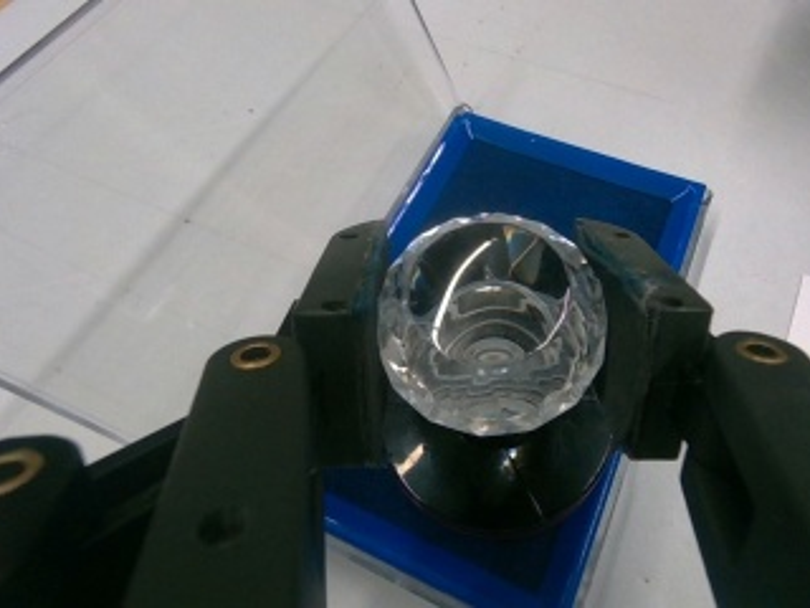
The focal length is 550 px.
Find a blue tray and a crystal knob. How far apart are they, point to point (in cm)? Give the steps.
Blue tray: at (494, 168), depth ≈ 17.2 cm
Crystal knob: at (492, 310), depth ≈ 10.1 cm
Gap in the image plane ≈ 4.4 cm
Depth gap = 17.2 - 10.1 = 7.1 cm
Distance = √(gap in the image plane² + depth gap²) = √(4.4² + 7.1²) = 8.4 cm
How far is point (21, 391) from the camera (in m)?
0.159
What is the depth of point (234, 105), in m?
0.211
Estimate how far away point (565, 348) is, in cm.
9.4
